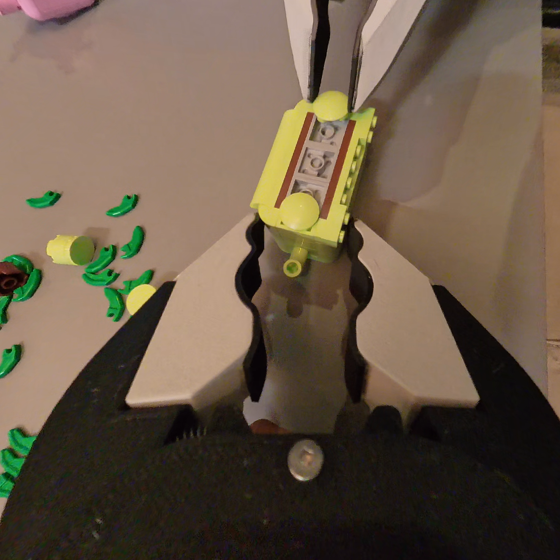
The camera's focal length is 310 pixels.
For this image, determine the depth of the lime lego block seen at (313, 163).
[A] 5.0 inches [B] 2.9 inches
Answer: A
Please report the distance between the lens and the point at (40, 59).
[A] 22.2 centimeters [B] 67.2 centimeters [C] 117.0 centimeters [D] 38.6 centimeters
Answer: A
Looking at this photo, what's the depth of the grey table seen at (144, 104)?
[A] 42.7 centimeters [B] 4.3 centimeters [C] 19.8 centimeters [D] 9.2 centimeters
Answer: C
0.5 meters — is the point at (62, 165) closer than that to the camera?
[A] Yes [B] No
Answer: A
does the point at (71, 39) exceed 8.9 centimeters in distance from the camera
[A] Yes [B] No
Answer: A
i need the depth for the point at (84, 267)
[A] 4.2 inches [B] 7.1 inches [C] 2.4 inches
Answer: B
